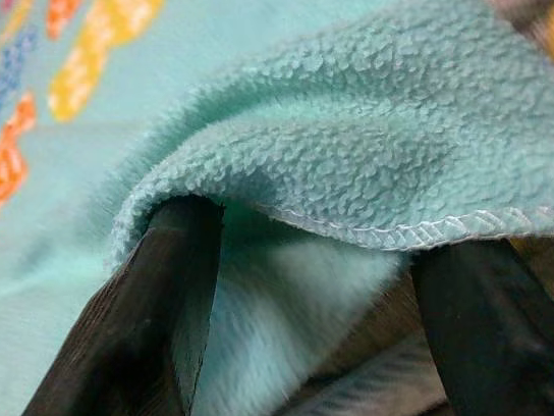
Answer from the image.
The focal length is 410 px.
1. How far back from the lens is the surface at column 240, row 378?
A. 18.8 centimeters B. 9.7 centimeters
B
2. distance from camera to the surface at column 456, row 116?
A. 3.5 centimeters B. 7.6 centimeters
B
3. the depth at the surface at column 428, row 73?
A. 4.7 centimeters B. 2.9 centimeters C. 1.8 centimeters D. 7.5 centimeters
D
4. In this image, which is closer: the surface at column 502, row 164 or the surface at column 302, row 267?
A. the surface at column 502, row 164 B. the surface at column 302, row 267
A
